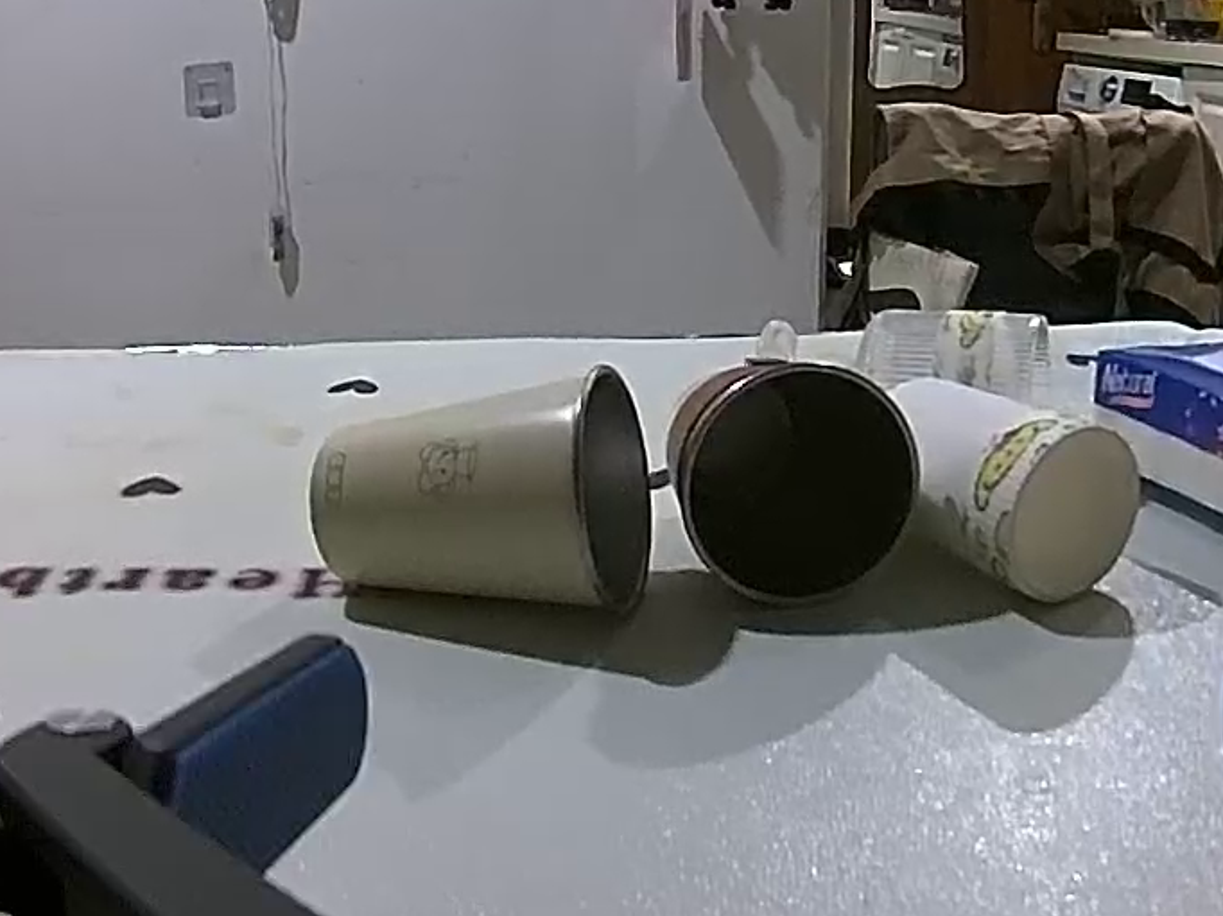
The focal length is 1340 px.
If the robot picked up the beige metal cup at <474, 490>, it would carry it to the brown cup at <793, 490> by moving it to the right in the frame.
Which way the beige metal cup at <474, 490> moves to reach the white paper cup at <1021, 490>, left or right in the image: right.
